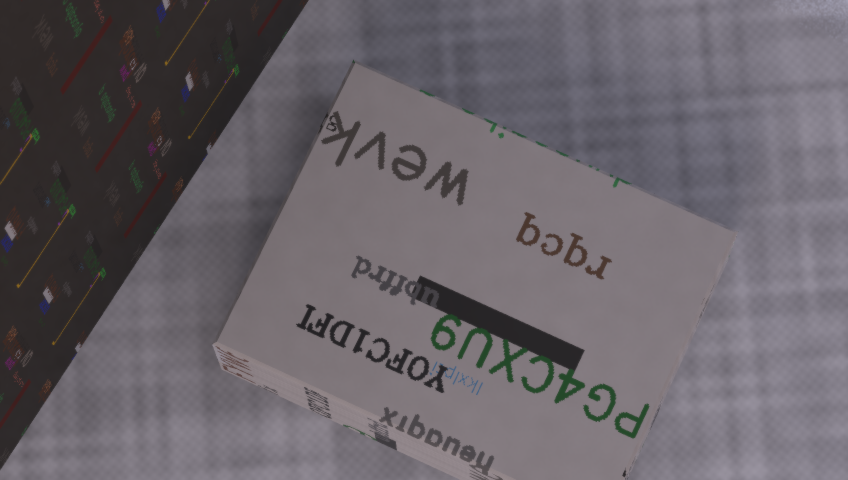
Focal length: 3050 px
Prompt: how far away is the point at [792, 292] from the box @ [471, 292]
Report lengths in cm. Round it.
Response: 8

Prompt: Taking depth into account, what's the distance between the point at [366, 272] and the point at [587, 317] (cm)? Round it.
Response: 5

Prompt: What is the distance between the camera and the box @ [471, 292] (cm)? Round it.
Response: 66

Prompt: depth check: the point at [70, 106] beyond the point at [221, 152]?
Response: No.

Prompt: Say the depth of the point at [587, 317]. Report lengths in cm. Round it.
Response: 66

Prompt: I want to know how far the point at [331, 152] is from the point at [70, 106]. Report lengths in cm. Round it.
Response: 11

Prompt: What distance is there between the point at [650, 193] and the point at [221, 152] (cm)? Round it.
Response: 10

